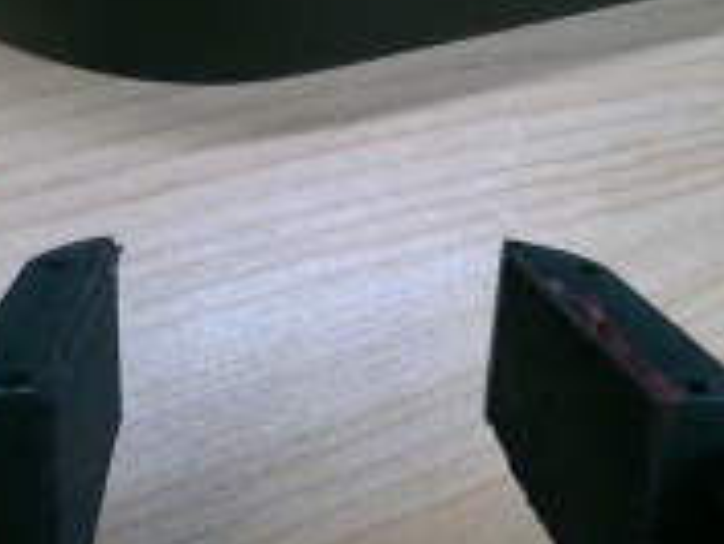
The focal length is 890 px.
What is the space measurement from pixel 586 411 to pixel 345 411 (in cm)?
6.0

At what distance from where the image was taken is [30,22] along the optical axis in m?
0.151

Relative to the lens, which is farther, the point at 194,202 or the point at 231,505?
the point at 194,202

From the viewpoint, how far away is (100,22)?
0.490 feet

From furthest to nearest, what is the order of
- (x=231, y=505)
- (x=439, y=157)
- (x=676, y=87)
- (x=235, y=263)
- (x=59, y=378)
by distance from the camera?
(x=676, y=87) → (x=439, y=157) → (x=235, y=263) → (x=231, y=505) → (x=59, y=378)

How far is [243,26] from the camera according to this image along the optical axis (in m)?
0.156

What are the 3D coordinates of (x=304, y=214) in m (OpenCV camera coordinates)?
(-0.011, -0.010, 0.158)

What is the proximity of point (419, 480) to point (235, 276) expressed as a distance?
0.044 meters

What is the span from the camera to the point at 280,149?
6.45 inches

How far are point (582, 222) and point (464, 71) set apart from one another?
1.59 inches

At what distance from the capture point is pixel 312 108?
17.2 cm

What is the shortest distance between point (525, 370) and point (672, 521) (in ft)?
0.079

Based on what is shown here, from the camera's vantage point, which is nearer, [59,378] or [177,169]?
[59,378]

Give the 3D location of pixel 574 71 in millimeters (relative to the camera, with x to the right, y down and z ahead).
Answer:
(45, -43, 200)

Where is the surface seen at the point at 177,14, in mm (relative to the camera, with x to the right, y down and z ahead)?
(-32, -44, 150)

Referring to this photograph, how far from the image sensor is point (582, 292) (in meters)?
0.091

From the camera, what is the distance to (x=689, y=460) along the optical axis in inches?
2.96

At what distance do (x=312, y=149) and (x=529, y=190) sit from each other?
4.3cm

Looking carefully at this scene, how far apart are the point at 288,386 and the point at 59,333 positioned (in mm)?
65

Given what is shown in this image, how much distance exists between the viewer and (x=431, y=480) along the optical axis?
13.9 centimetres

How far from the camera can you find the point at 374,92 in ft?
0.586

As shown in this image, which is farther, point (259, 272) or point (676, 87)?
point (676, 87)

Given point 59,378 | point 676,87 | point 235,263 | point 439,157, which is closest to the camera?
point 59,378
